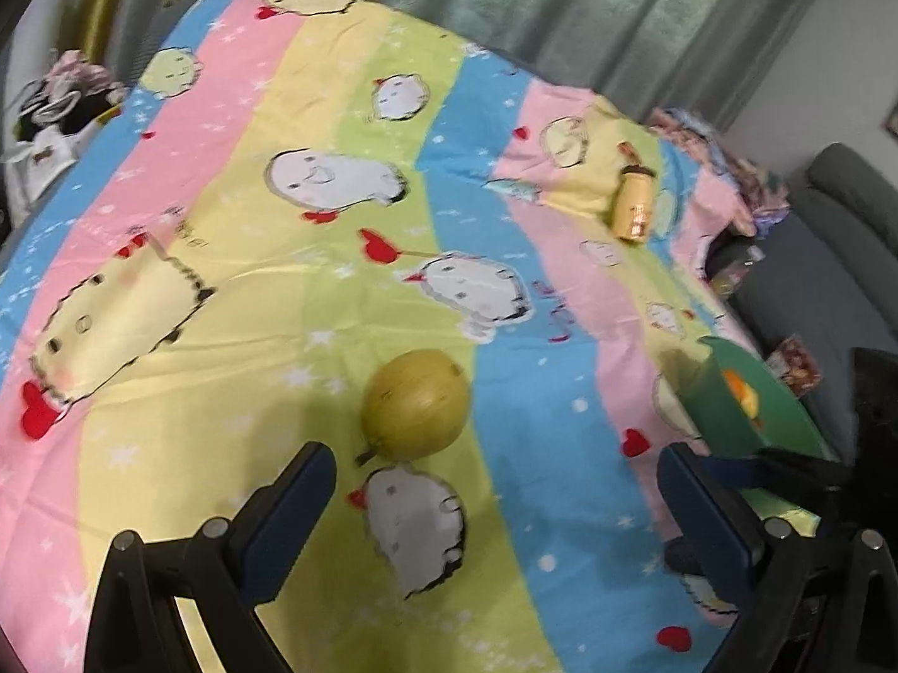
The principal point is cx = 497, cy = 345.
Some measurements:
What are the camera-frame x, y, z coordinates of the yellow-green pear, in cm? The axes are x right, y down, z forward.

-4.3, 3.5, 18.6

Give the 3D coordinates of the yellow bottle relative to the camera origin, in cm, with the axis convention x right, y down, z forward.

23.7, -23.6, 62.3

